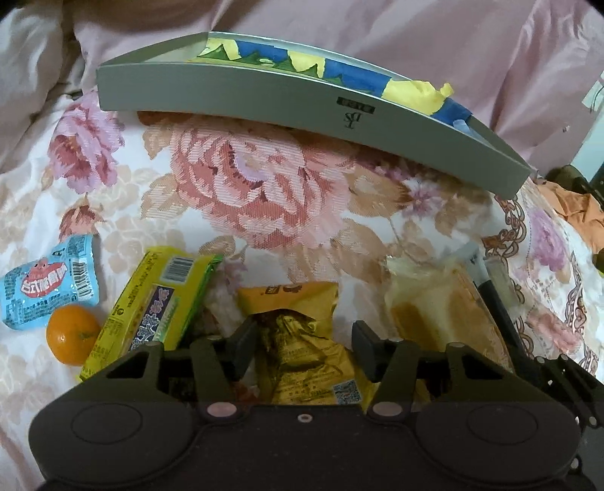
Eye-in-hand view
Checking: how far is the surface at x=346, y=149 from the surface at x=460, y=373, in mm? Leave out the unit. 178
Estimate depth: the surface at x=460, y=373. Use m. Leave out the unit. 0.067
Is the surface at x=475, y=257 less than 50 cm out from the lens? Yes.
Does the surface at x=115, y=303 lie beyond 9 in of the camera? No.
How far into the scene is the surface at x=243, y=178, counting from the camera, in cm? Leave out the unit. 21.1
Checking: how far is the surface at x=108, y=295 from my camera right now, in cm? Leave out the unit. 15.0
